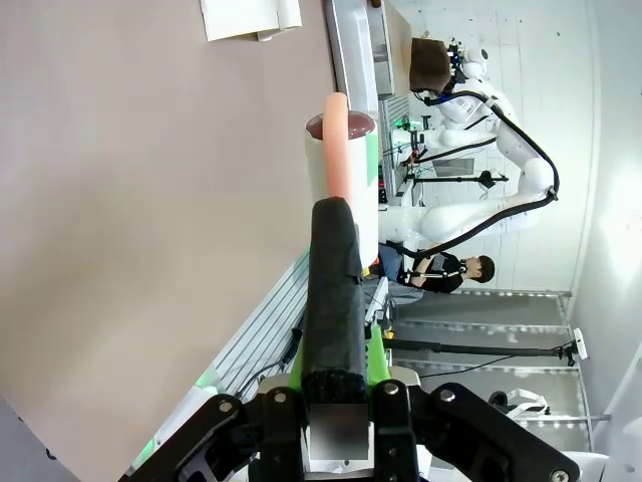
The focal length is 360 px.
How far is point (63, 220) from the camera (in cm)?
22.1
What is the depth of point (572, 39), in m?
2.574
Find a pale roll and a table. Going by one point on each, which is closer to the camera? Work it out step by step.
Pale roll: pixel (343, 151), depth ≈ 17.6 cm
Table: pixel (151, 201), depth ≈ 30.8 cm
Comparison: 17.6 < 30.8
Closer to the camera: pale roll
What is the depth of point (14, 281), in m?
0.182
